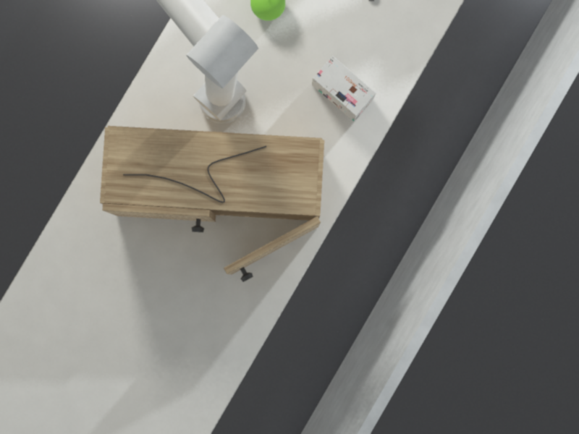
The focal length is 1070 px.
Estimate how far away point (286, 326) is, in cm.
303.2
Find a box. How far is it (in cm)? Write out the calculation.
Location: (343, 88)
Edge pixels: (320, 68), (364, 107)
Span in pixels = √((364 − 320)² + (107 − 68)²) = 59 px
Physical span ≈ 12.4 cm
Distance from the camera = focal length × physical span ÷ span in pixels = 1070 × 12.4 ÷ 59 = 224.9 cm
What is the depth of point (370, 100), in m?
2.274
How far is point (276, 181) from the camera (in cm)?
212.8
